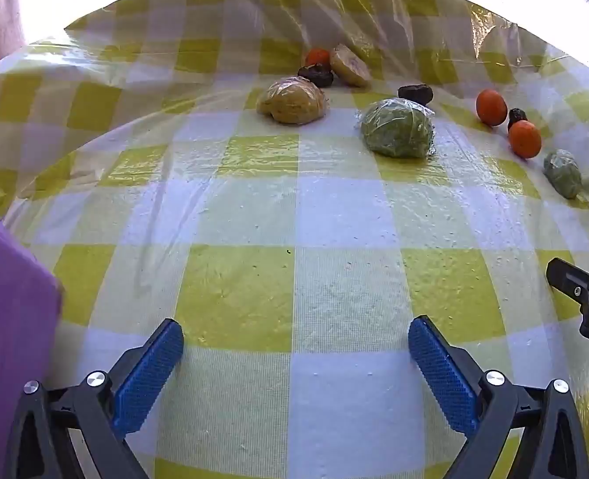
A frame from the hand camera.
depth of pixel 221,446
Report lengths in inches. 3.3 inches.
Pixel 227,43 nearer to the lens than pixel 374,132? No.
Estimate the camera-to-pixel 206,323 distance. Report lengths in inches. 4.7 inches.
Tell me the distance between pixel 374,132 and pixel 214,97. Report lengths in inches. 7.6 inches.
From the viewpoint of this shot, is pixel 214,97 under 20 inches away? Yes.
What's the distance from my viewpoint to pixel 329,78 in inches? 11.0 inches.
